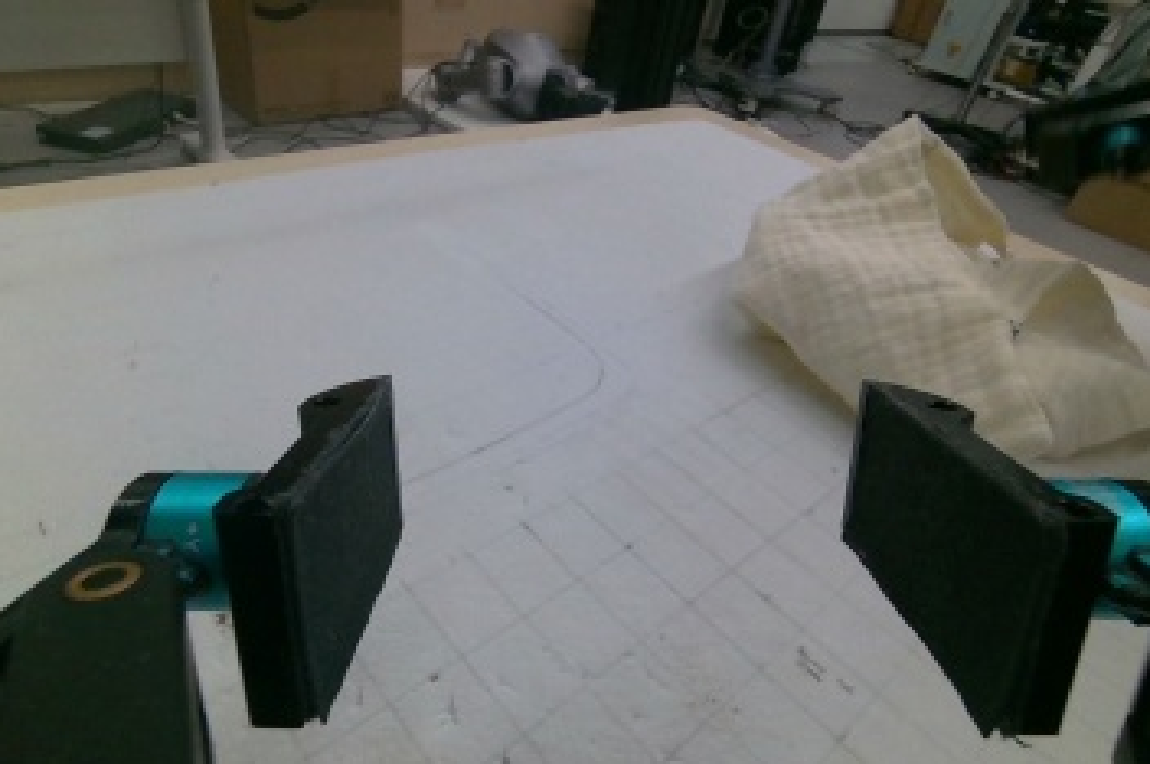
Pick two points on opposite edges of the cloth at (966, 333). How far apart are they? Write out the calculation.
Physical span ≈ 15.9 cm
Endpoints: (797, 186), (1095, 445)
Apparent span = sqrt((1095 - 797)^2 + (445 - 186)^2) = 395 px
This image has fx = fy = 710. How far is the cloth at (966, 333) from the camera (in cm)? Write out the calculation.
Distance from the camera = focal length * physical span / apparent span = 710 * 15.9 / 395 = 28.6 cm
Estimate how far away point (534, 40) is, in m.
2.416
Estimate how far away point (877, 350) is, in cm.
26.8
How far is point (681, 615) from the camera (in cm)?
19.1
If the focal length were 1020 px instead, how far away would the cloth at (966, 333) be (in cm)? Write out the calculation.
Distance from the camera = focal length * physical span / apparent span = 1020 * 15.9 / 395 = 41.1 cm
